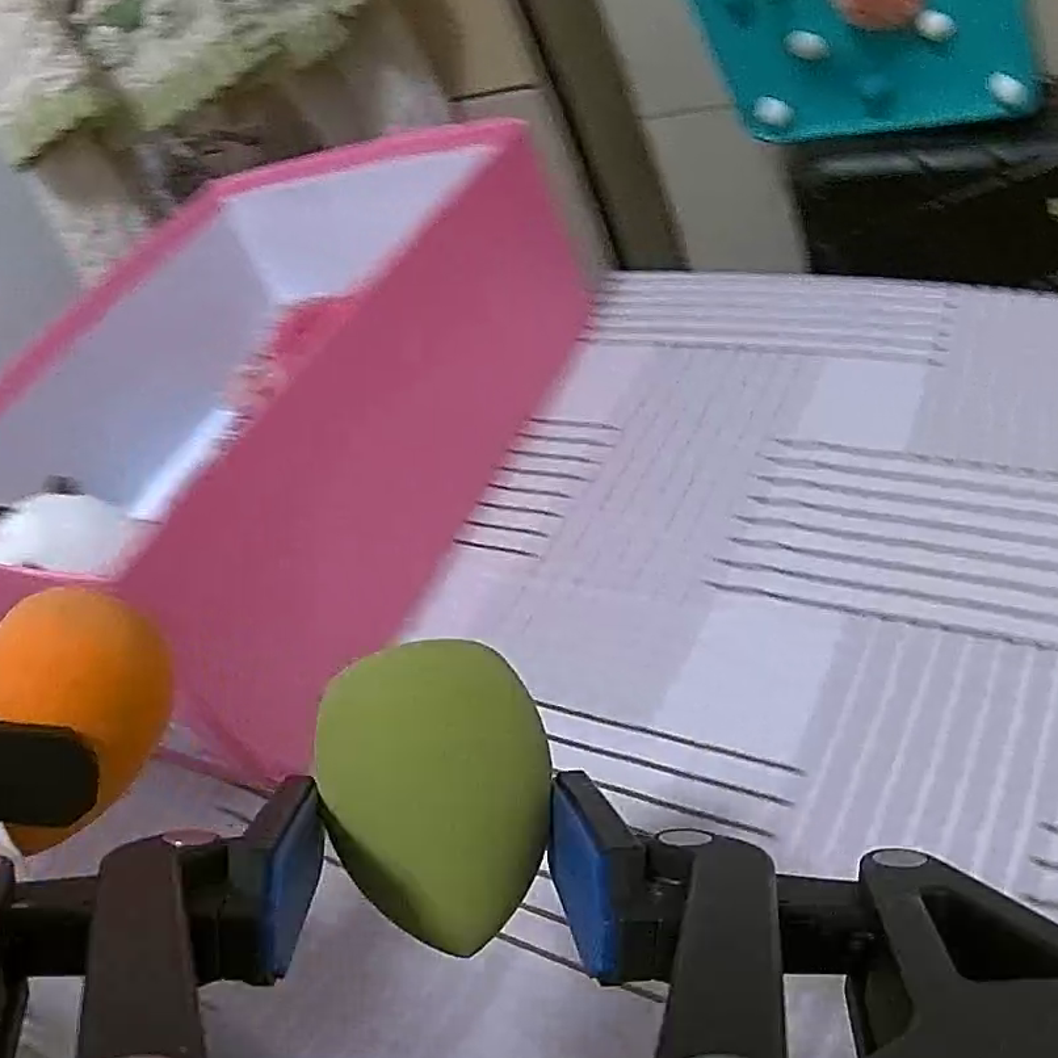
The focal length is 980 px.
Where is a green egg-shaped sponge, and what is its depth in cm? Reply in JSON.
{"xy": [431, 756], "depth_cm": 14.5}
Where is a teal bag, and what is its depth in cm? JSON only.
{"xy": [839, 16], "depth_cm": 67.8}
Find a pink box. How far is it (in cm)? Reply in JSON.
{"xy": [293, 542], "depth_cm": 29.8}
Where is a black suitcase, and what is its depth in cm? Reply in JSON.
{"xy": [1036, 205], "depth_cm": 68.3}
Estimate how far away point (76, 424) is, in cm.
44.6
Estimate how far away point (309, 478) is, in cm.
30.1
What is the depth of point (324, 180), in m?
0.463
